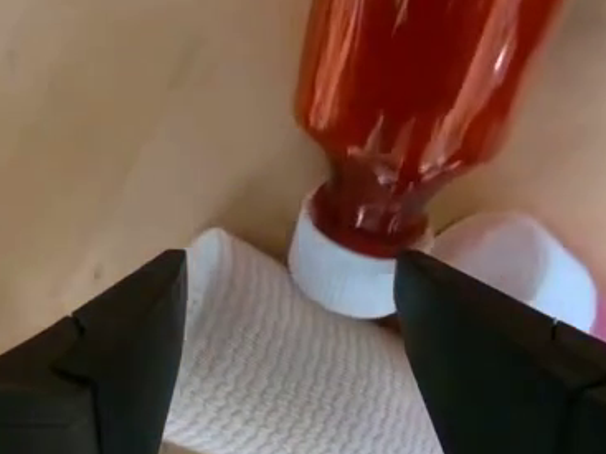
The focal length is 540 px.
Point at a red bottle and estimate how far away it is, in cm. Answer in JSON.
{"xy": [443, 27], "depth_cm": 9.1}
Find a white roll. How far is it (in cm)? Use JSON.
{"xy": [261, 375], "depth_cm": 11.9}
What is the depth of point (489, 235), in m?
0.127
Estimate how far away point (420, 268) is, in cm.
9.4
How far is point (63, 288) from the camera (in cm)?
15.3
